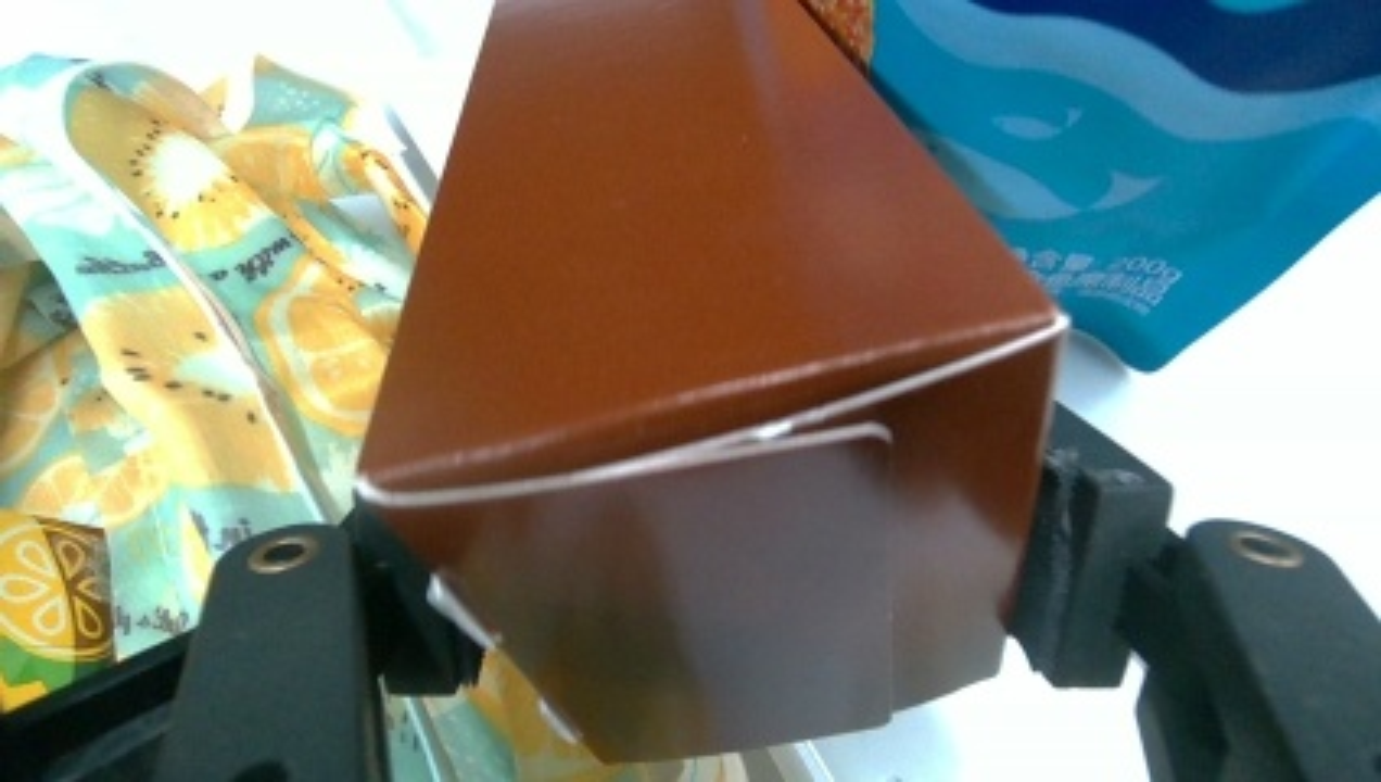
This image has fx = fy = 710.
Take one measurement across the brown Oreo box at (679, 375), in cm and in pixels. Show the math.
Actual size ≈ 6.0 cm
Opposite edges: (404, 313), (1037, 456)
Size in pixels = √((1037 − 404)² + (456 − 313)²) = 649 px
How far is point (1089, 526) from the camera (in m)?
0.071
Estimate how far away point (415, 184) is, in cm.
18.0
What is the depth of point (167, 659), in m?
0.067
